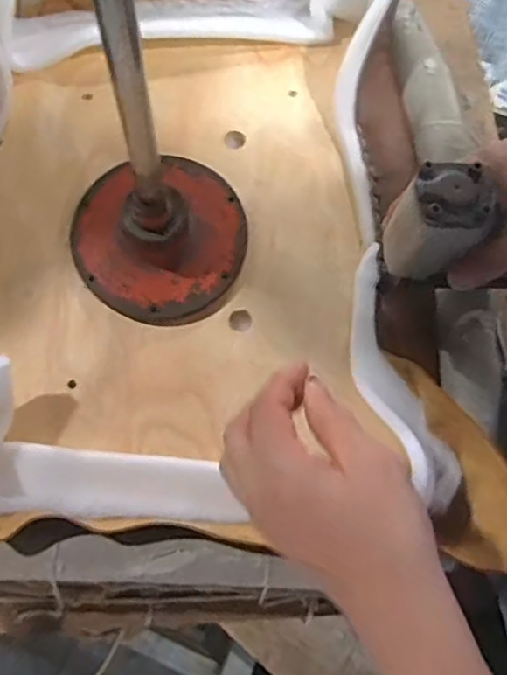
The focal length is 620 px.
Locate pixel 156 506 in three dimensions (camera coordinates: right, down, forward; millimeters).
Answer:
(-74, 122, 463)

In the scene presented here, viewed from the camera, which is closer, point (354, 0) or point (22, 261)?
point (22, 261)

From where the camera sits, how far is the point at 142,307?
0.49m

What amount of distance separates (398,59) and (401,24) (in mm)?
36

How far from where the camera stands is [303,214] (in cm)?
52.9

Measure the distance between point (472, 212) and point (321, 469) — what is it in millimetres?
182

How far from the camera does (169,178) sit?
20.61 inches

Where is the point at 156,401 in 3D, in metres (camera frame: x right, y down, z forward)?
(-0.079, 0.049, 0.493)

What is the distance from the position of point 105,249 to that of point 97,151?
96mm

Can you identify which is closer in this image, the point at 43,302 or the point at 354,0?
the point at 43,302

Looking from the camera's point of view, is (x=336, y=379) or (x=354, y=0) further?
(x=354, y=0)

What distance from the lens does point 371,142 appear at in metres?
0.55

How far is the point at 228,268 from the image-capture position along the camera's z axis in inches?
19.92

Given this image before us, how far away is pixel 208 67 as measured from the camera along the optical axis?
56.9cm

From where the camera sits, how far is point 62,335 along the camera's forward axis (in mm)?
499

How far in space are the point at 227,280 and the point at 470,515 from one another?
246 millimetres

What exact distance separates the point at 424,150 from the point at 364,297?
15.1cm

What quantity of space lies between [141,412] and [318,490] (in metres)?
0.21

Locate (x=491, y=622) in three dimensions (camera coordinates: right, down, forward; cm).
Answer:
(18.3, 21.8, 51.3)

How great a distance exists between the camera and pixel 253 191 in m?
0.53

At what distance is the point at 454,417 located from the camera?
1.493 feet
